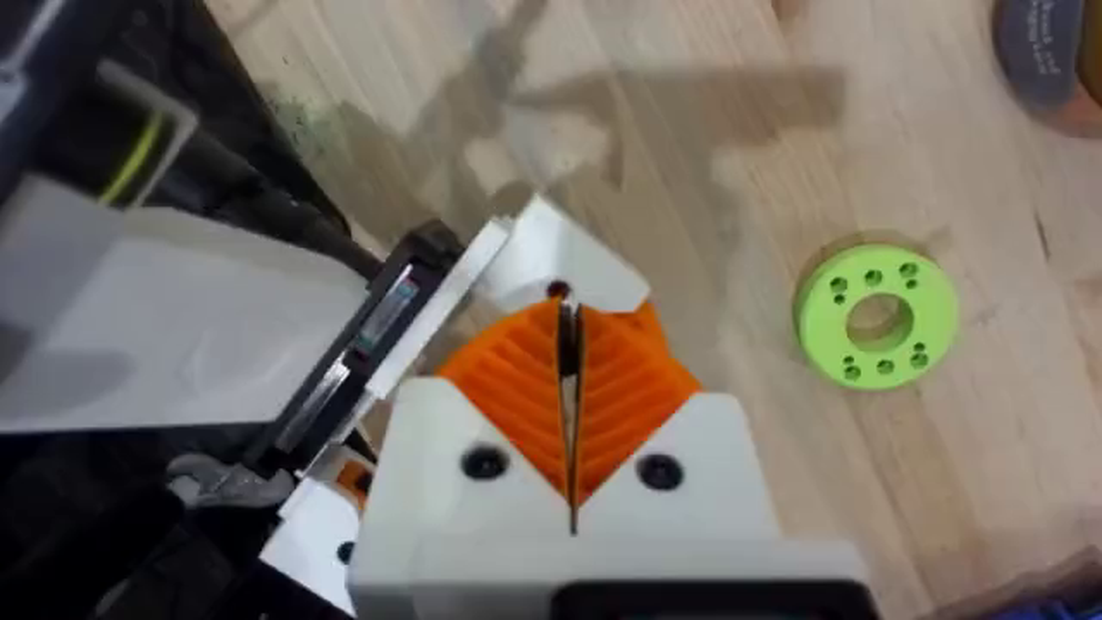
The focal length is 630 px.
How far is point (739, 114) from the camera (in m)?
0.361
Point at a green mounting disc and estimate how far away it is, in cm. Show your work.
Location: (879, 355)
Endpoints: (796, 316), (956, 316)
Size in the image = 956 - 796 = 160 px
True size ≈ 8.9 cm
Distance = focal length * true size / size in the image = 630 * 8.9 / 160 = 35.0 cm
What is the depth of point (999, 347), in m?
0.385
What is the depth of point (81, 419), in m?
0.149
